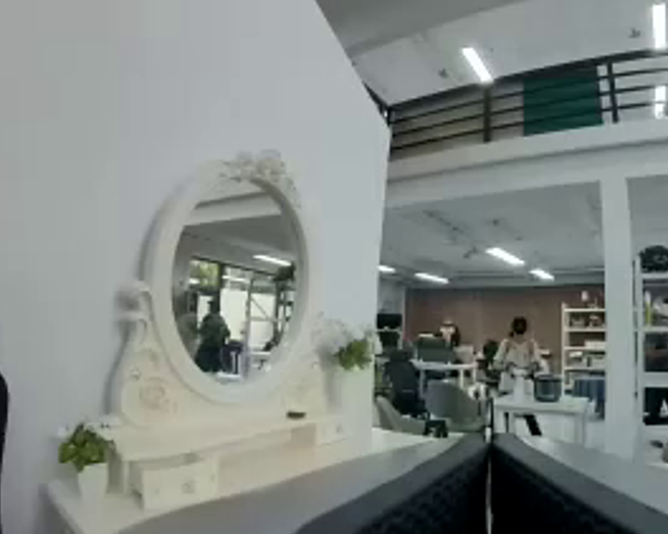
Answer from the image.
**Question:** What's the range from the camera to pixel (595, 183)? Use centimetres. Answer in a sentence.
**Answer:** Seen from the camera, pixel (595, 183) lies at a depth of 266.3 centimetres.

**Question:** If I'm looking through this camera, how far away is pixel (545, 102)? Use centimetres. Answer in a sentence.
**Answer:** Pixel (545, 102) has a depth from the camera of 313.6 centimetres.

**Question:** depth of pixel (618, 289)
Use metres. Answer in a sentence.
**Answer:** Measured from the camera, pixel (618, 289) is 2.387 metres away.

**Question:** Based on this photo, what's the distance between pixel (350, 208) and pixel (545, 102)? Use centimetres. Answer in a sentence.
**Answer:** Between pixel (350, 208) and pixel (545, 102), the distance is 285.8 centimetres.

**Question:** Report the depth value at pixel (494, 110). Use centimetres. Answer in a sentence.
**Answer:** In camera coordinates, pixel (494, 110) has a depth of 366.2 centimetres.

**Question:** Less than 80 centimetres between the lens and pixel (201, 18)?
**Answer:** no

